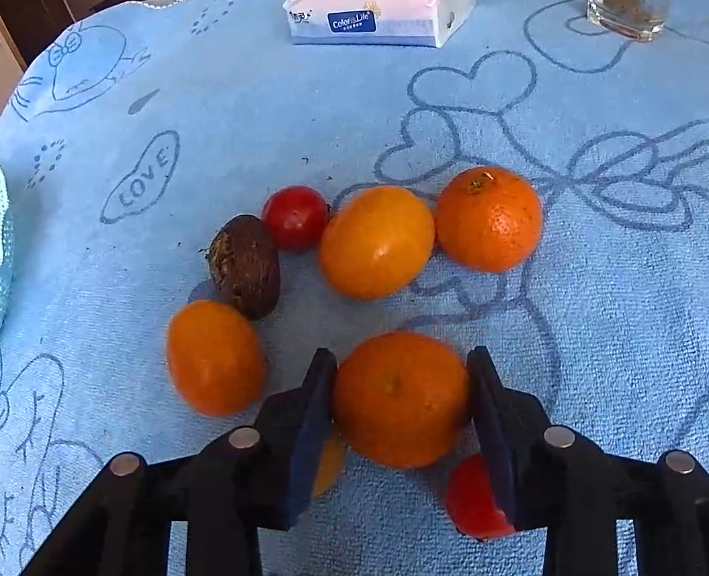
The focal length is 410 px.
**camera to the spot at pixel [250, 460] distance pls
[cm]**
7.5

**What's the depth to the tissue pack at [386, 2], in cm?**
21.9

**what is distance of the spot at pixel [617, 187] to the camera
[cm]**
14.8

